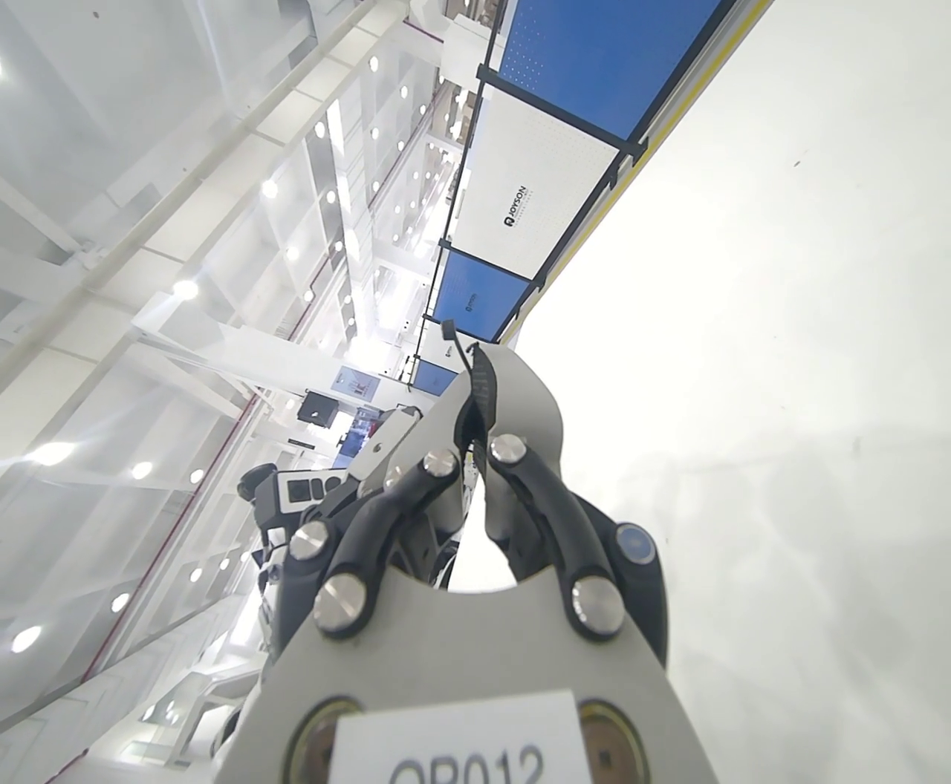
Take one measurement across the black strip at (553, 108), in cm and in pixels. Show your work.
Physical span ≈ 108.1 cm
Opposite edges: (477, 70), (637, 152)
Span in the image = √((637 − 477)² + (152 − 70)²) = 180 px
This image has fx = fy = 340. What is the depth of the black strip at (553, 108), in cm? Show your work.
Depth = focal length × physical span ÷ span in the image = 340 × 108.1 ÷ 180 = 204.2 cm
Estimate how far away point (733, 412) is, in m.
0.183
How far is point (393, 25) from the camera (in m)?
6.444
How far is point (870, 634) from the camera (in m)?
0.106
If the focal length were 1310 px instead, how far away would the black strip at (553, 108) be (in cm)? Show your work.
Depth = focal length × physical span ÷ span in the image = 1310 × 108.1 ÷ 180 = 786.7 cm
